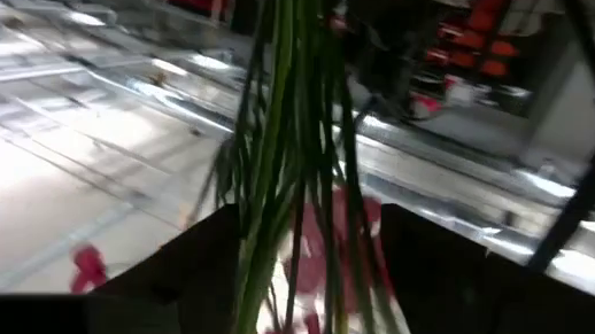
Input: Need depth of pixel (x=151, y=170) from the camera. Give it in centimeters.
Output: 355.5 centimeters.
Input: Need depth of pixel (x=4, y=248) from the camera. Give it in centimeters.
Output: 247.3 centimeters.
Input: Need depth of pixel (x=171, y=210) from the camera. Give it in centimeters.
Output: 324.7 centimeters.
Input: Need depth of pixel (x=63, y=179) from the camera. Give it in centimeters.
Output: 314.3 centimeters.
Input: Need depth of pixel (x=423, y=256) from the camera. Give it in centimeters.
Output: 8.2 centimeters.
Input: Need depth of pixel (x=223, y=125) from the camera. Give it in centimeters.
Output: 434.4 centimeters.
